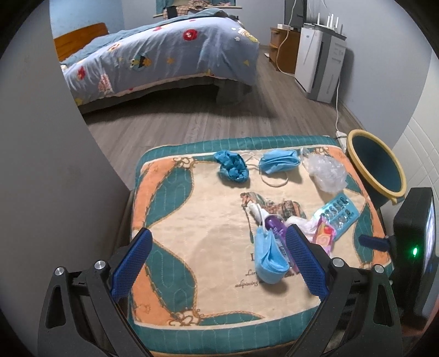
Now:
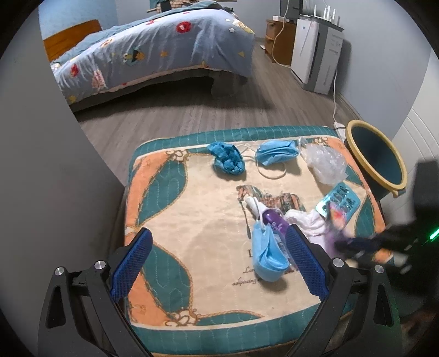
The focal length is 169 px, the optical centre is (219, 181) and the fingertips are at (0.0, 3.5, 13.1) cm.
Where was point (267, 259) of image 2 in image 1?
[268, 261]
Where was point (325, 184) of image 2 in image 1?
[326, 192]
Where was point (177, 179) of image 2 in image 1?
[184, 185]
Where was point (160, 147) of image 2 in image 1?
[167, 154]
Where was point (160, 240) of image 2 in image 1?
[166, 243]
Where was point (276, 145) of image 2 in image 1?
[278, 154]
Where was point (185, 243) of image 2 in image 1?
[190, 245]
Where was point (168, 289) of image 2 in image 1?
[172, 289]
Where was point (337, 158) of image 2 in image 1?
[338, 168]
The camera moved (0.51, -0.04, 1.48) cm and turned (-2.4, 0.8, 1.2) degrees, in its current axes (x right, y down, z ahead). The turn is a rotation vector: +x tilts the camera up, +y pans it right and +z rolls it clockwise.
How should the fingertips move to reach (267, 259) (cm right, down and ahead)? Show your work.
Match in image 1: (268, 261)
Lens distortion: too large to triangulate
Depth ≈ 18.4 cm
Right of the camera ≈ 5.7 cm
Down from the camera ≈ 9.4 cm
Offset = (right, down, depth) - fingertips = (5.7, 9.4, 18.4) - (0.0, 3.5, 13.1) = (5.7, 5.9, 5.3) cm
Would the fingertips close on that exact spot? no
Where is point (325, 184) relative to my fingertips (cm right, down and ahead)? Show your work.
Match in image 1: (326, 192)
Lens distortion: too large to triangulate
Depth ≈ 29.4 cm
Right of the camera ≈ 21.3 cm
Down from the camera ≈ 0.7 cm
Offset = (right, down, depth) - fingertips = (21.3, 0.7, 29.4) - (0.0, 3.5, 13.1) = (21.3, -2.8, 16.3) cm
Would the fingertips close on that exact spot? no
